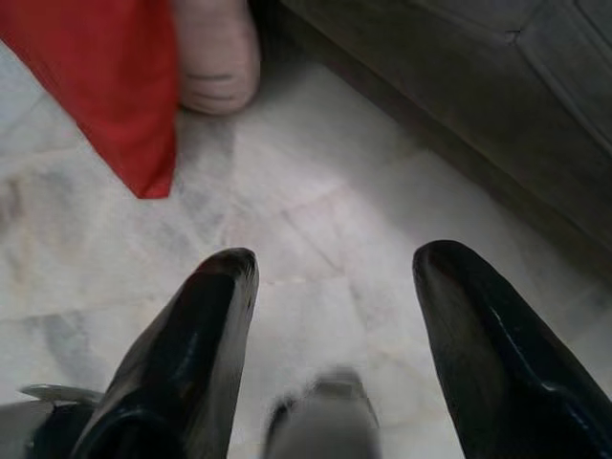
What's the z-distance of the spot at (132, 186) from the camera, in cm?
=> 72.5 centimetres
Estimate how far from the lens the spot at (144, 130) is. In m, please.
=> 0.603 metres
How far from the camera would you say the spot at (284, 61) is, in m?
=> 0.826 metres
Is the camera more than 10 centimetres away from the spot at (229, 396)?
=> no
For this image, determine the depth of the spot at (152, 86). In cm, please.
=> 53.2 centimetres
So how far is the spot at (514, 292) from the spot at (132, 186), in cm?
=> 75.1 centimetres
